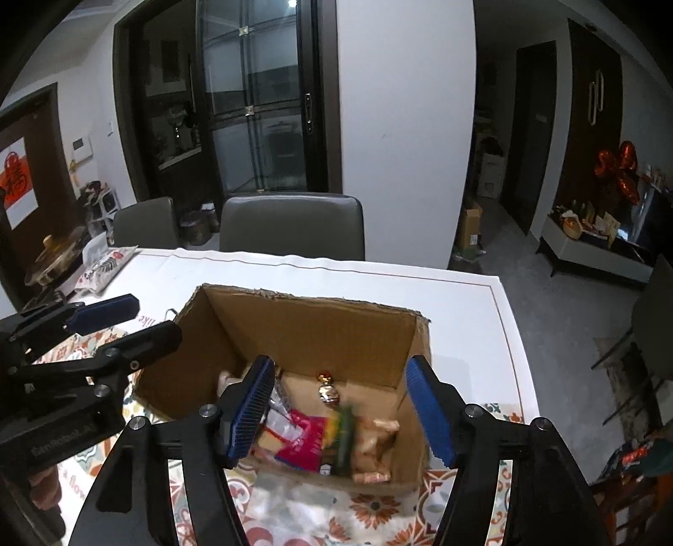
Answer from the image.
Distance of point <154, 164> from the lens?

Around 146.5 centimeters.

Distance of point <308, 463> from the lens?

Around 22.2 centimeters.

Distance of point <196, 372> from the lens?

Around 24.8 centimeters.

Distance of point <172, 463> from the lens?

Around 22.7 centimeters.

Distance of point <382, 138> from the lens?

Around 101.1 centimeters.

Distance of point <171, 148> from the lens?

Around 206.9 centimeters.

